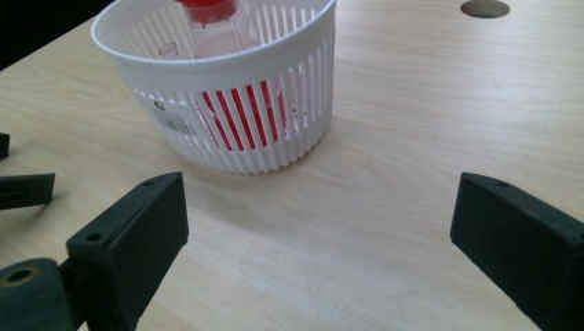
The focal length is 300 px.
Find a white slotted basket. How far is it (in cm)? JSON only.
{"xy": [237, 106], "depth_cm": 16.9}
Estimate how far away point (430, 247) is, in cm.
17.4
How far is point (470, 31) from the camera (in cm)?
31.4
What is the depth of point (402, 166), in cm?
21.4
